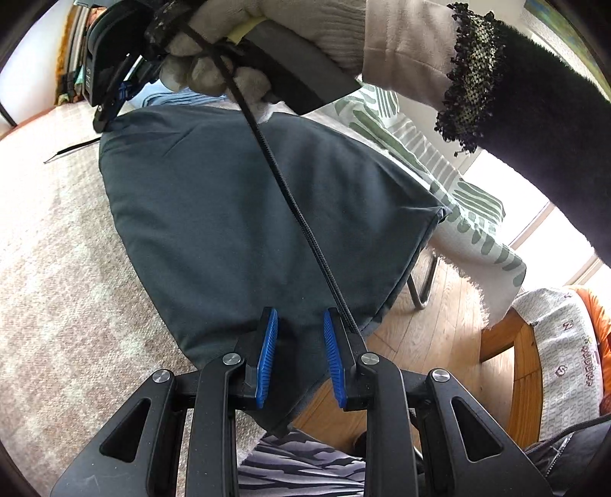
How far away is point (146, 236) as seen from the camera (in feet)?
0.40

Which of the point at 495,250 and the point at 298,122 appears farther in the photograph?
the point at 495,250

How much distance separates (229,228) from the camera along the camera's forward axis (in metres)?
0.14

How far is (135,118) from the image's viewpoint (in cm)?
16.7

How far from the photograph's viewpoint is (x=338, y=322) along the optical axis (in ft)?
0.33

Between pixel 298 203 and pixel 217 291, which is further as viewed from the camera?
pixel 298 203

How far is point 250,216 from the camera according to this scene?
0.15m

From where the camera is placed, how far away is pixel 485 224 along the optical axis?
24.41 inches

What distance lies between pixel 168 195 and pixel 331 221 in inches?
4.60

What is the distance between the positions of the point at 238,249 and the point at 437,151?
105.4 centimetres

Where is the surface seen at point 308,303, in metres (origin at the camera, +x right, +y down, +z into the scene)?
(0.005, 0.029, 0.130)

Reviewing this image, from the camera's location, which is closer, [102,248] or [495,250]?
[102,248]

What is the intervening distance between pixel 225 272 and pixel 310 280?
0.05 metres

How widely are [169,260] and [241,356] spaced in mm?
77

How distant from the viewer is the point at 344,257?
0.493ft

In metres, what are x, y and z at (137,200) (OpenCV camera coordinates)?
(-0.114, -0.036, 0.133)

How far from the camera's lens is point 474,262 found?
0.45 metres

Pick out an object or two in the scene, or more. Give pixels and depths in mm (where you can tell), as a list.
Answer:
- dark pants (244,214): 149 mm
- black cable (290,199)
- checked bed cover (50,268)
- wooden floor (439,329): 747 mm
